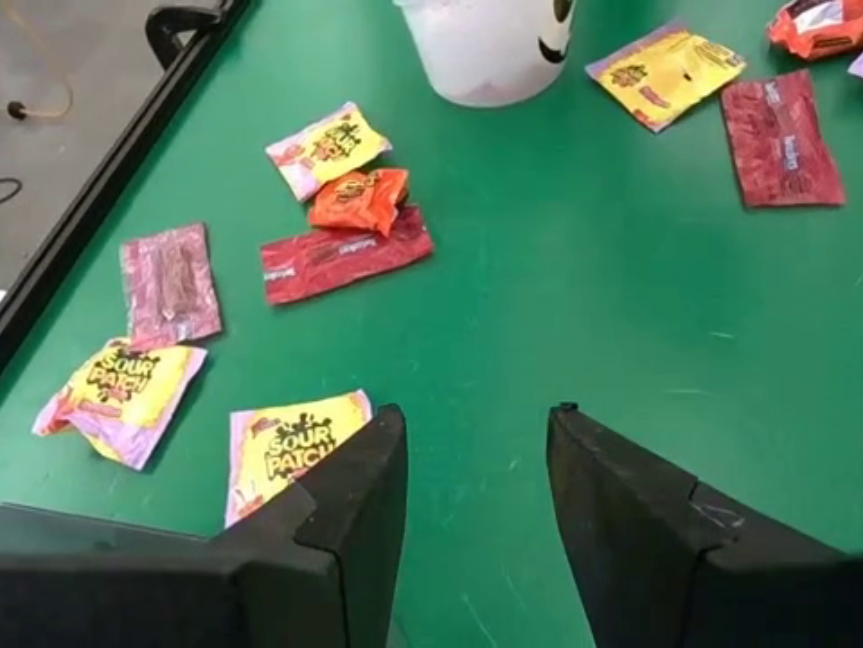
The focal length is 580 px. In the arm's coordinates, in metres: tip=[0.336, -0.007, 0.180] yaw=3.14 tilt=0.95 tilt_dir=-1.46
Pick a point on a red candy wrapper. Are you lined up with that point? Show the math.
Red candy wrapper: at (786, 168)
Going straight down, the gripper lands at: (518, 600)
Error right in the picture ≈ 0.184 m
Error up in the picture ≈ 0.230 m
Picture right, in the arm's axes = (cos(yaw), sin(yaw)) = (cos(3.14), sin(3.14)) = (-1.000, 0.002)
Picture up, in the arm's axes = (-sin(yaw), cos(yaw)) = (-0.002, -1.000)
Move = error right × picture right + error up × picture up = 0.184 × (-1.000, 0.002) + 0.230 × (-0.002, -1.000) = (-0.184, -0.230) m
New position = tip + move = (0.336, -0.007) + (-0.184, -0.230) = (0.152, -0.237) m
Distance to move = √((-0.184)² + (-0.230)²) = 0.295 m
Lined up (within 0.02 m)? 0.295 ≥ 0.02, so no
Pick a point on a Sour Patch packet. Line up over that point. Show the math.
Sour Patch packet: at (669, 69)
Going straight down, the gripper lands at: (518, 600)
Error right in the picture ≈ 0.138 m
Error up in the picture ≈ 0.337 m
Picture right, in the arm's axes = (cos(yaw), sin(yaw)) = (cos(3.14), sin(3.14)) = (-1.000, 0.002)
Picture up, in the arm's axes = (-sin(yaw), cos(yaw)) = (-0.002, -1.000)
Move = error right × picture right + error up × picture up = 0.138 × (-1.000, 0.002) + 0.337 × (-0.002, -1.000) = (-0.139, -0.337) m
New position = tip + move = (0.336, -0.007) + (-0.139, -0.337) = (0.197, -0.344) m
Distance to move = √((-0.139)² + (-0.337)²) = 0.365 m
Lined up before moving (within 0.02 m)? 0.365 ≥ 0.02, so no
